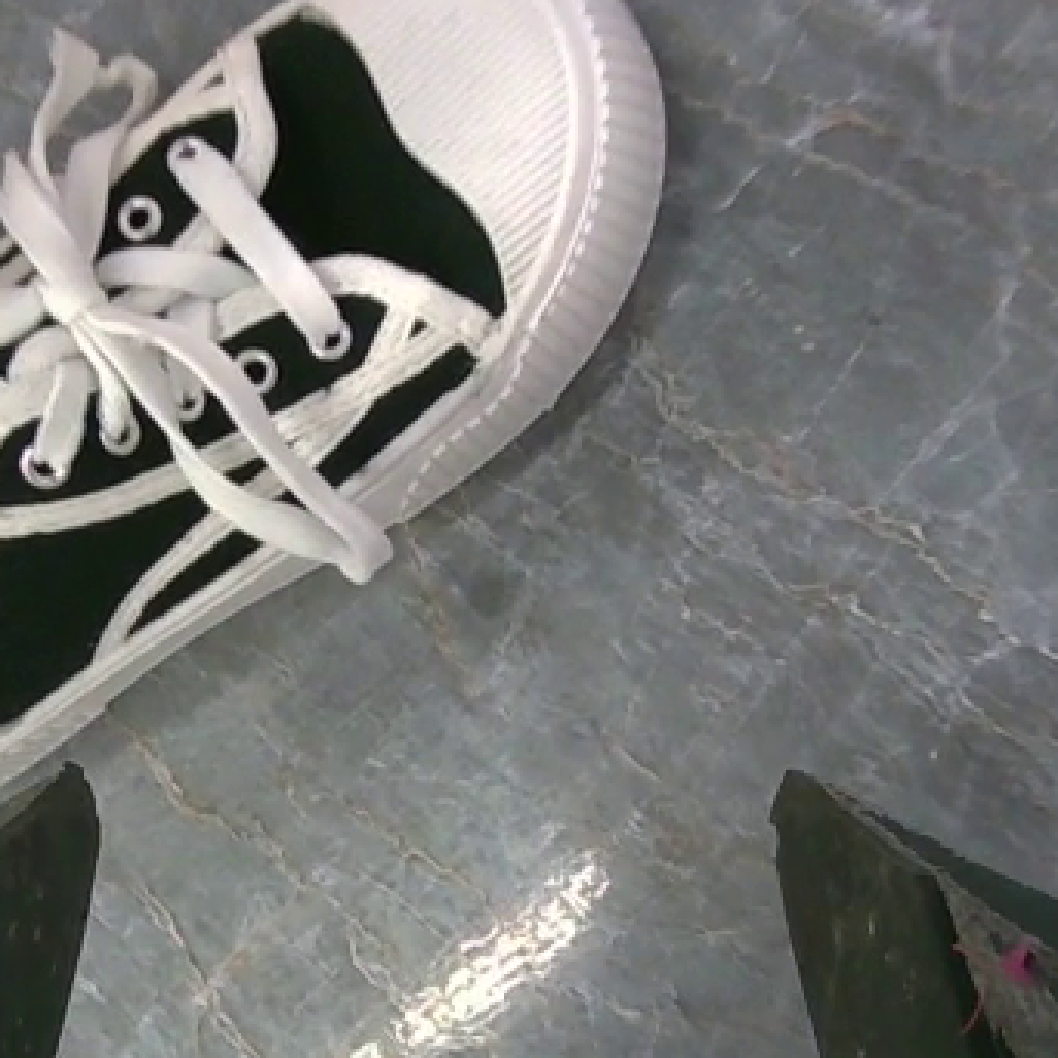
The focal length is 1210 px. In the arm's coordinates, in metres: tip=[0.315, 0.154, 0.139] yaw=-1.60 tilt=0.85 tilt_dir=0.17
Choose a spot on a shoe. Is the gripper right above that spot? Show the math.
Shoe: at (279, 307)
Where the gripper would land: (564, 707)
Gap right in the image ≈ -0.049 m
Gap up in the image ≈ 0.083 m
Image right, in the arm's axes = (cos(yaw), sin(yaw)) = (cos(-1.60), sin(-1.60)) = (-0.029, -1.000)
Image up, in the arm's axes = (-sin(yaw), cos(yaw)) = (1.000, -0.029)
Move = gap right × image right + gap up × image up = -0.049 × (-0.029, -1.000) + 0.083 × (1.000, -0.029) = (0.084, 0.047) m
New position = tip + move = (0.315, 0.154) + (0.084, 0.047) = (0.399, 0.201) m
Length of the move = √(0.084² + 0.047²) = 0.096 m
Lined up (within 0.02 m)? 0.096 ≥ 0.02, so no
